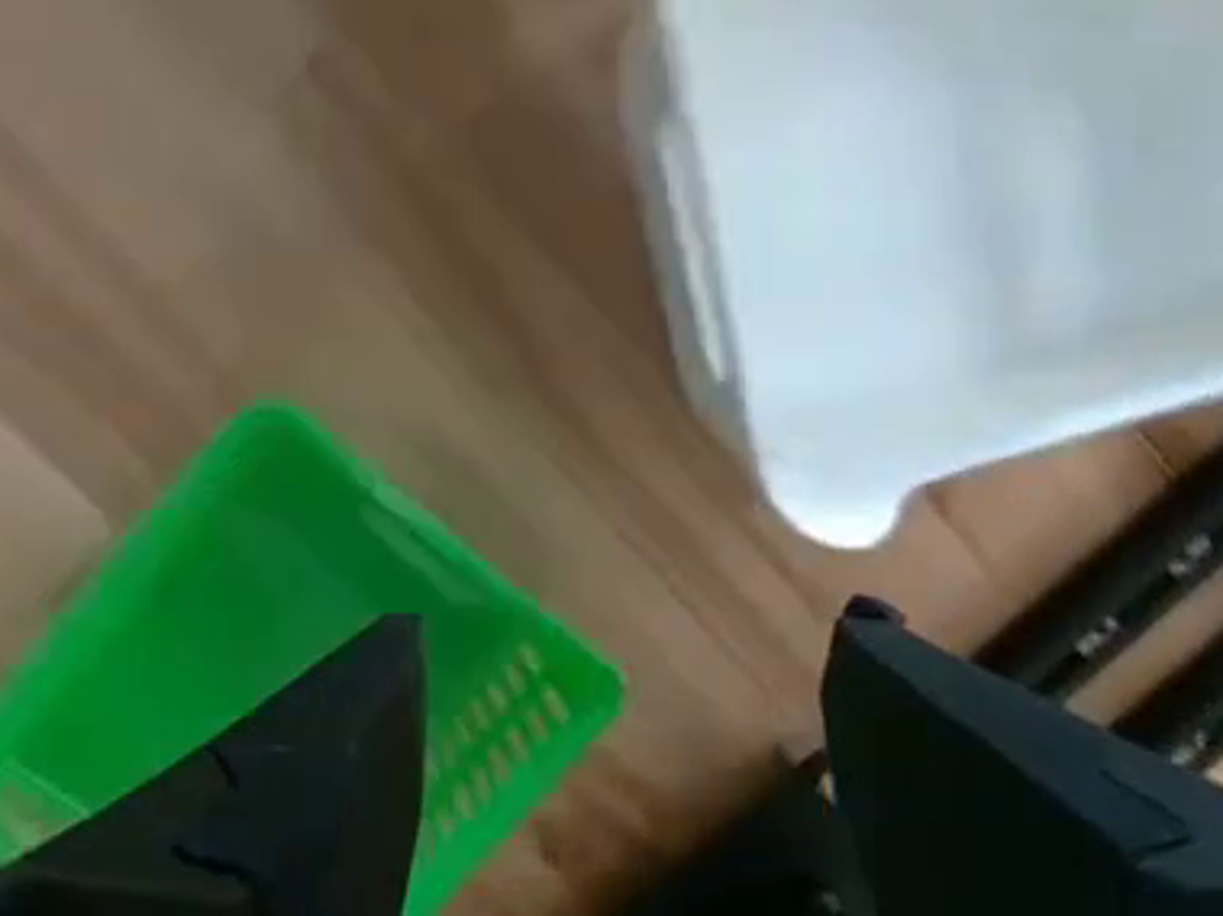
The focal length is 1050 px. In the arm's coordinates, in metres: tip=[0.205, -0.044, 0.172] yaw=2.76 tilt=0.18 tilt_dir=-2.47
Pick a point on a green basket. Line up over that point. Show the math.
Green basket: pixel (279, 549)
Where the gripper would land: (510, 406)
Gap right in the picture ≈ -0.064 m
Gap up in the picture ≈ -0.040 m
Picture right, in the arm's axes = (cos(yaw), sin(yaw)) = (cos(2.76), sin(2.76)) = (-0.928, 0.372)
Picture up, in the arm's axes = (-sin(yaw), cos(yaw)) = (-0.372, -0.928)
Move = gap right × picture right + gap up × picture up = -0.064 × (-0.928, 0.372) + (-0.040) × (-0.372, -0.928) = (0.074, 0.013) m
Goal = tip + move = (0.205, -0.044) + (0.074, 0.013) = (0.279, -0.031) m
Distance to move = √(0.074² + 0.013²) = 0.075 m
Lined up before moving (within 0.02 m)? 0.075 ≥ 0.02, so no
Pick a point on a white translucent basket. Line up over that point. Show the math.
White translucent basket: pixel (1053, 198)
Where the gripper would land: (510, 406)
Gap right in the picture ≈ 0.156 m
Gap up in the picture ≈ 0.058 m
Picture right, in the arm's axes = (cos(yaw), sin(yaw)) = (cos(2.76), sin(2.76)) = (-0.928, 0.372)
Picture up, in the arm's axes = (-sin(yaw), cos(yaw)) = (-0.372, -0.928)
Move = gap right × picture right + gap up × picture up = 0.156 × (-0.928, 0.372) + 0.058 × (-0.372, -0.928) = (-0.166, 0.004) m
Goal = tip + move = (0.205, -0.044) + (-0.166, 0.004) = (0.039, -0.040) m
Distance to move = √((-0.166)² + 0.004²) = 0.166 m
Lined up before moving (within 0.02 m)? 0.166 ≥ 0.02, so no
